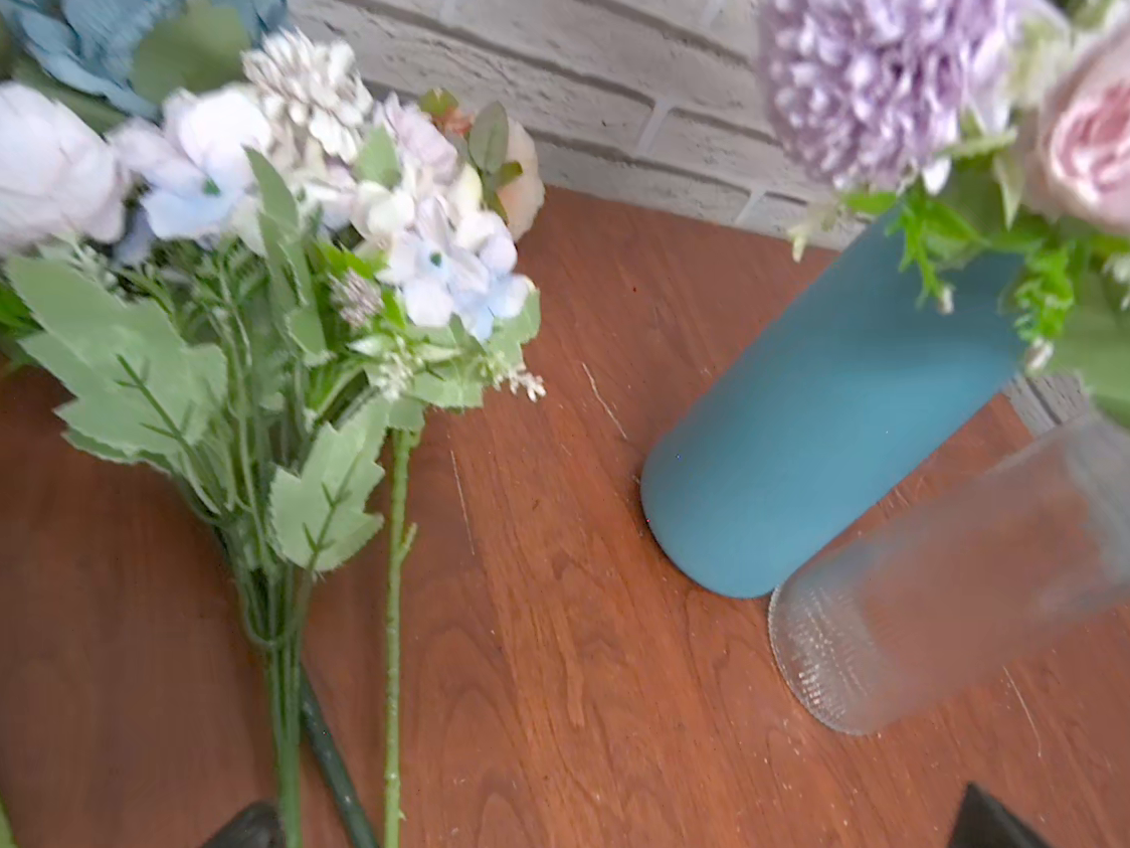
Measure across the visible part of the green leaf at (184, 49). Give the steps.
Real span ≈ 4.3 cm
Edges: (131, 70), (246, 26)
Apparent span = √((246 - 131)² + (70 - 26)²) = 123 px
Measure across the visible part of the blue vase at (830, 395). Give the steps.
Real span ≈ 8.5 cm
Edges: (765, 330), (908, 473)
Apparent span = √((908 - 765)² + (473 - 330)²) = 202 px
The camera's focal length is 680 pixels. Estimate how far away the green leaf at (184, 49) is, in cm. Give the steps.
Distance = focal length × real span / apparent span = 680 × 4.3 / 123 = 23.8 cm
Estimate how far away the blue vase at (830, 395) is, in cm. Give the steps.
Distance = focal length × real span / apparent span = 680 × 8.5 / 202 = 28.6 cm
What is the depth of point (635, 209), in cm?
53.2
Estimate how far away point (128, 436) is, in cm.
21.0
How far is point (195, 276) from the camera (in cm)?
20.9
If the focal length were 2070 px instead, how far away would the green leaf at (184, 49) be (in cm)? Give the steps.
Distance = focal length × real span / apparent span = 2070 × 4.3 / 123 = 72.4 cm
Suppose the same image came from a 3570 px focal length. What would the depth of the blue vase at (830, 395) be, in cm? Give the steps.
Distance = focal length × real span / apparent span = 3570 × 8.5 / 202 = 150.2 cm
